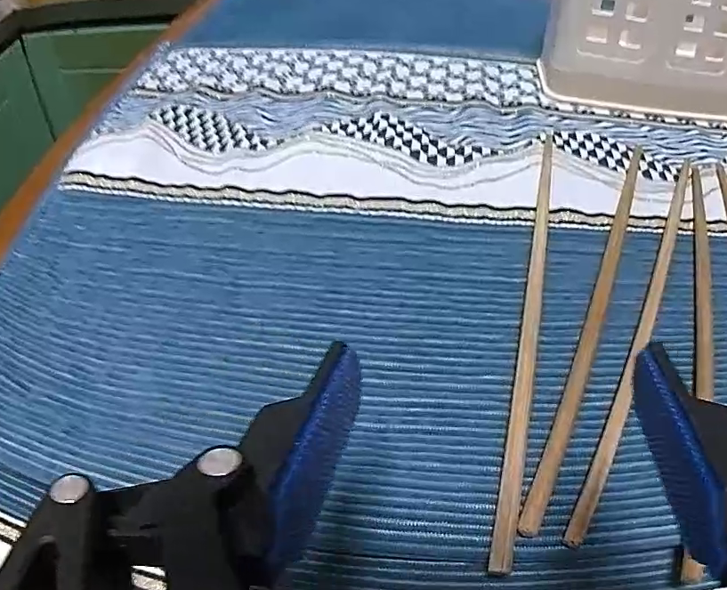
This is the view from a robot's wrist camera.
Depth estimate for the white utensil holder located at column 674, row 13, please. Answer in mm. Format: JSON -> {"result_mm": 261}
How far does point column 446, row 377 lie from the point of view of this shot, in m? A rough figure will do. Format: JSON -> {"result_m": 0.21}
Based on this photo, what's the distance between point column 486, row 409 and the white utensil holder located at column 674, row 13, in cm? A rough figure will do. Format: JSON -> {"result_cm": 26}
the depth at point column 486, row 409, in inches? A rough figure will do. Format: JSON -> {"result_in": 8}
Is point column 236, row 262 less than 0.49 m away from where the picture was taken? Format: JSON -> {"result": true}
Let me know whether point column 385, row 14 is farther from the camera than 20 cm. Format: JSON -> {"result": true}
